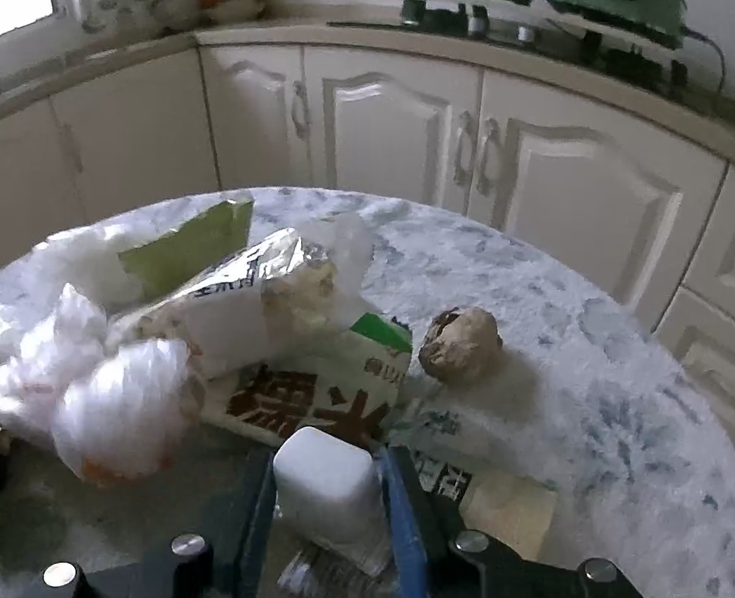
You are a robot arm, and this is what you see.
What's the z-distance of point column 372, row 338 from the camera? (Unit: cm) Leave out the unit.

16.8

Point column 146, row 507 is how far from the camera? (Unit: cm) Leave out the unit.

12.7

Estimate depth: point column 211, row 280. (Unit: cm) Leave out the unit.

13.2

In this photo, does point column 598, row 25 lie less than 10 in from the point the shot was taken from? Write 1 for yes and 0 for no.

0

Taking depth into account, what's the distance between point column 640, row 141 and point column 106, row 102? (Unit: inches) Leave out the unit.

40.0

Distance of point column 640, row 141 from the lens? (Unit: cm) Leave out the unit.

47.2

